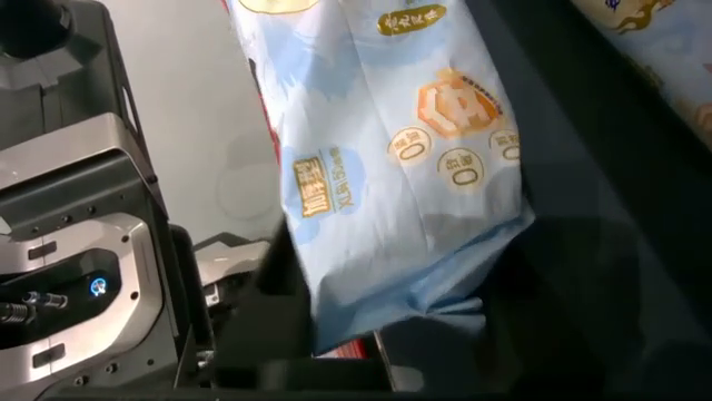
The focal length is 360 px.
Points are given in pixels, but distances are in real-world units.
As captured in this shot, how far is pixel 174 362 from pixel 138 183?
0.19 m

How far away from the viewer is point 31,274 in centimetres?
34.2

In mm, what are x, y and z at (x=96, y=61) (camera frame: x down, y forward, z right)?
(-167, 434, -307)

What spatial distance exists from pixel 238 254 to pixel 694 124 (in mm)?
874

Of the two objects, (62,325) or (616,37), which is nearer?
(616,37)

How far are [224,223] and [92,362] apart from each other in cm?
83.7

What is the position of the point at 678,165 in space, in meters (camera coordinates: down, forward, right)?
(-0.017, 0.170, 0.156)

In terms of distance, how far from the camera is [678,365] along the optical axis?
0.15 m

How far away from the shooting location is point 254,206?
1.14 m

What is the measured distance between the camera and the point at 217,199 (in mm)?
1163

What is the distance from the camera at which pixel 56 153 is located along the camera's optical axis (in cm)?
37.7

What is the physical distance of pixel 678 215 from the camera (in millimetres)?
164

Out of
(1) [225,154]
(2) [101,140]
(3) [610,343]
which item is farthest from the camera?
(1) [225,154]

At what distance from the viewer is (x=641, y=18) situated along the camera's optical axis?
0.16m

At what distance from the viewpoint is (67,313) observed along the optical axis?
0.34m

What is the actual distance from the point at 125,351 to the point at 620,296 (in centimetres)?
37.7

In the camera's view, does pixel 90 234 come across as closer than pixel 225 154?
Yes

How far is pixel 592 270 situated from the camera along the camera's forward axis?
0.17m

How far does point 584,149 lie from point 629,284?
0.07m

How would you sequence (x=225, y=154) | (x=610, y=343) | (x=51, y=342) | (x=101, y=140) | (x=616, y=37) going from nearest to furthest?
(x=610, y=343), (x=616, y=37), (x=51, y=342), (x=101, y=140), (x=225, y=154)

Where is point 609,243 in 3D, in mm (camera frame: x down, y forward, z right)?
(20, 167, 120)

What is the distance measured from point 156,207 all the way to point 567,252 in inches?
15.29
